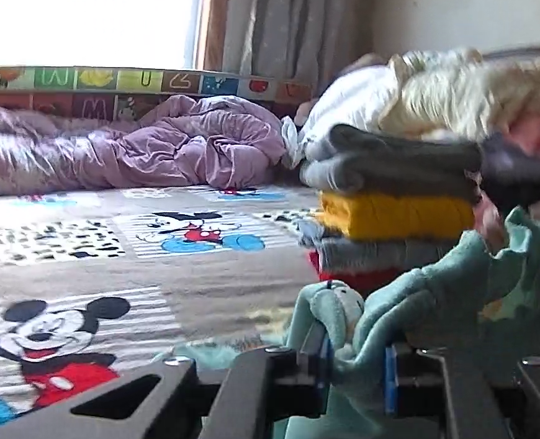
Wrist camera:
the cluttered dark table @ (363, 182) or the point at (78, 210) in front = can't see any cluttered dark table
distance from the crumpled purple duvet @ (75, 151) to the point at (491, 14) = 152.8 centimeters
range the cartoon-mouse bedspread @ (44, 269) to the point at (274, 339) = 37.8 centimeters
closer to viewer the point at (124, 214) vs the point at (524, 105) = the point at (524, 105)
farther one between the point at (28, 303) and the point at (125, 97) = the point at (125, 97)
